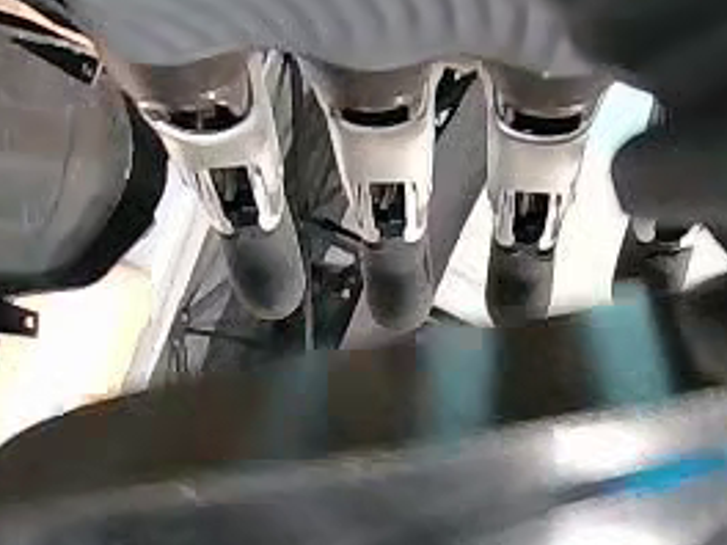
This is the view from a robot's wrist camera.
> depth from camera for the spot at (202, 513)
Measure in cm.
It's roughly 14.5 centimetres from the lens.
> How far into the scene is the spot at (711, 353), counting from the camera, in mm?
71 millimetres or so.
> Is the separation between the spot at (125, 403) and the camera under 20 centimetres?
Yes.
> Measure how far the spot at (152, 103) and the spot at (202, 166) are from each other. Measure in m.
Around 0.014 metres.
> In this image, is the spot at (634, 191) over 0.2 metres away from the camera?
No.
